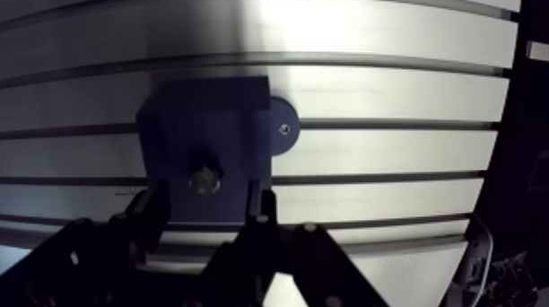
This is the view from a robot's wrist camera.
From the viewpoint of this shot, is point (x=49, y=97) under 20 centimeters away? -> Nope.
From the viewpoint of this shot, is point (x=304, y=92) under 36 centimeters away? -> Yep.
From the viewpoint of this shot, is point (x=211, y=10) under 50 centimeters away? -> Yep.
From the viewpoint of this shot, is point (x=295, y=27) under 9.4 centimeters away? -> Nope.
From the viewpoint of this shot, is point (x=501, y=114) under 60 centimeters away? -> Yep.
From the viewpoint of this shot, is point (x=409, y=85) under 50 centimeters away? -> Yep.
